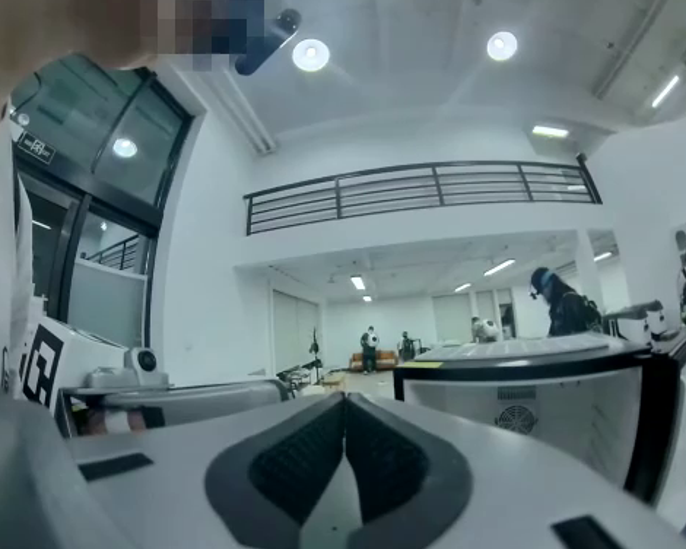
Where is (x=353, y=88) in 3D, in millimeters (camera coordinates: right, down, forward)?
(160, -3148, 3082)

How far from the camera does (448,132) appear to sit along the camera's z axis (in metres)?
3.418

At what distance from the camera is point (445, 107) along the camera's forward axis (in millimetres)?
3381

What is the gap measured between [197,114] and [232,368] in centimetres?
396.3

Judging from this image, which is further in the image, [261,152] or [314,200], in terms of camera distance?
[261,152]

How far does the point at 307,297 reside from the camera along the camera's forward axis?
6.573 m

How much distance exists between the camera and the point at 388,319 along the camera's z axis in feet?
23.864

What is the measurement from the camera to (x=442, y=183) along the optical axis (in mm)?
3145

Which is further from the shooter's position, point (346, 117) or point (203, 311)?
point (346, 117)

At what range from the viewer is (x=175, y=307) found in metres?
2.113

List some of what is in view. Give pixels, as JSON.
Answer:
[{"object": "fridge", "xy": [567, 399]}]

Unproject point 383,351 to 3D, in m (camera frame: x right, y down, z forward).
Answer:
(1.403, 2.690, 7.332)

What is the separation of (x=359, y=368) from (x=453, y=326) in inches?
140.78

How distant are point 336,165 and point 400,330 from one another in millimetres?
5562

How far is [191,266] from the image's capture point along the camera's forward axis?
7.944 ft

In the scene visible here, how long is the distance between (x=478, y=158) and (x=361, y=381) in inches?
247.27

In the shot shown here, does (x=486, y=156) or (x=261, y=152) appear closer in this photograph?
(x=486, y=156)

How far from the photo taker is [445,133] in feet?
11.215
